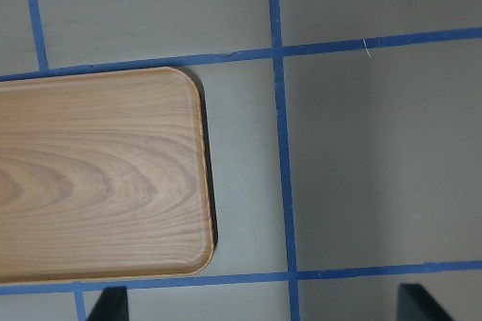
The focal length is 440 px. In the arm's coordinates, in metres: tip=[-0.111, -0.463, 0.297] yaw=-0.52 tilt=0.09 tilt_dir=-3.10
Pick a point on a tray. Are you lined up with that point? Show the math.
Tray: pixel (69, 178)
Where the gripper would land: (259, 147)
Error right in the picture ≈ -0.207 m
Error up in the picture ≈ -0.035 m
Picture right, in the arm's axes = (cos(yaw), sin(yaw)) = (cos(-0.52), sin(-0.52)) = (0.868, -0.497)
Picture up, in the arm's axes = (-sin(yaw), cos(yaw)) = (0.497, 0.868)
Move = error right * picture right + error up * picture up = -0.207 * (0.868, -0.497) + (-0.035) * (0.497, 0.868) = (-0.197, 0.072) m
New position = tip + move = (-0.111, -0.463) + (-0.197, 0.072) = (-0.308, -0.391) m
Length of the move = sqrt((-0.197)^2 + 0.072^2) = 0.210 m
Lined up (within 0.02 m)? 0.210 >= 0.02, so no
